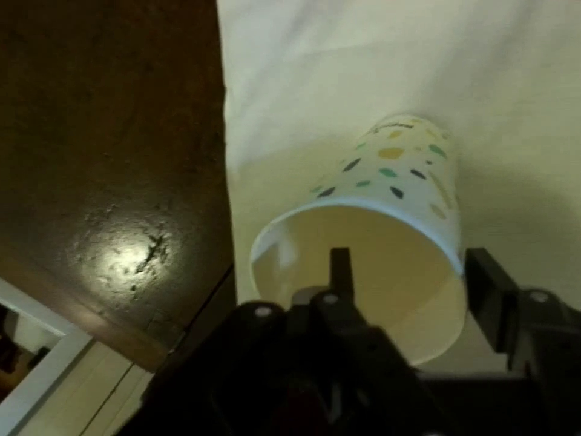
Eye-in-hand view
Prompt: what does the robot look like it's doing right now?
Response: it seems to be grasping or about to grasp a paper cup with its gripper.

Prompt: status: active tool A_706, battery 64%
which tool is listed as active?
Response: the active tool is A_706.

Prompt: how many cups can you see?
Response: just one

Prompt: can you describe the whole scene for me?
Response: a white paper cup with colorful spots lies on its side on a pale cloth, with its open end facing the camera. dark gripper fingers reach in from the bottom of the view. to the left there's a dark, shiny wooden surface, with a bit of light flooring in the lower corner.

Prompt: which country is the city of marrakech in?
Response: marrakech is in morocco.

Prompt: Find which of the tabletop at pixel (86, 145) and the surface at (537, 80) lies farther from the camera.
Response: That's the tabletop at pixel (86, 145).

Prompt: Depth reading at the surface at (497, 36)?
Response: 0.202 m from the camera.

